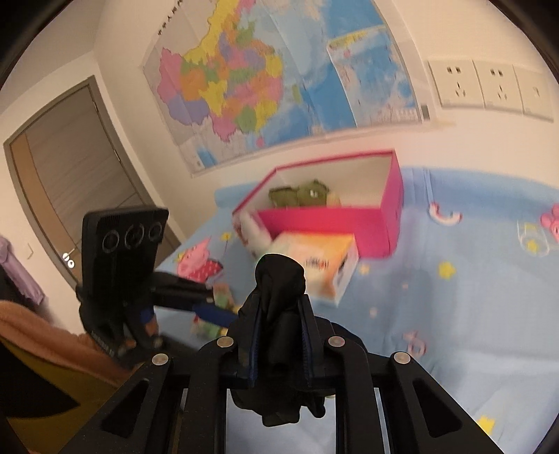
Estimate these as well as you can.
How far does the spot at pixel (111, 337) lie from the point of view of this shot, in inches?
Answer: I'd say 4.7 in.
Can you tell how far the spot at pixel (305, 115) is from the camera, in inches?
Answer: The spot at pixel (305, 115) sits about 16.1 in away.
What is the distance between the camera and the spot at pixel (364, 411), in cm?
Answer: Somewhere near 4.5 cm.
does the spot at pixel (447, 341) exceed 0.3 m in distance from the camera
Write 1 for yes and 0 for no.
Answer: 0
